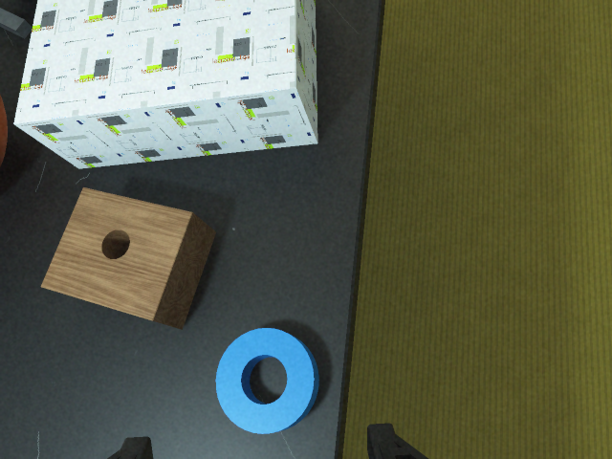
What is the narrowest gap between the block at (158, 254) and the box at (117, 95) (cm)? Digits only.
4

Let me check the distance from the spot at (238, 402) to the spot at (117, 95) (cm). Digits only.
23

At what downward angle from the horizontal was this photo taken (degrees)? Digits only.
68

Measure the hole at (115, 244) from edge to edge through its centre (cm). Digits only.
2

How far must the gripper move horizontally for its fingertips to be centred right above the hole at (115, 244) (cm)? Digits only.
20

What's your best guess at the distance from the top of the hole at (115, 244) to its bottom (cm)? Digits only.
3

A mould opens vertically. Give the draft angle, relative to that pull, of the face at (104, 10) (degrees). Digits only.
90

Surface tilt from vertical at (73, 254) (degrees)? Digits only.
90

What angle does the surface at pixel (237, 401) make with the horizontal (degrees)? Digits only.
0

